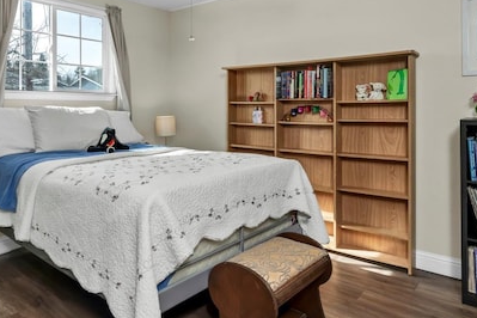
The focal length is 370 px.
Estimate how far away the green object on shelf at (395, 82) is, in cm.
296.3
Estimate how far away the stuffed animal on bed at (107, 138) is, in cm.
314.1
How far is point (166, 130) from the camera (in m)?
4.312
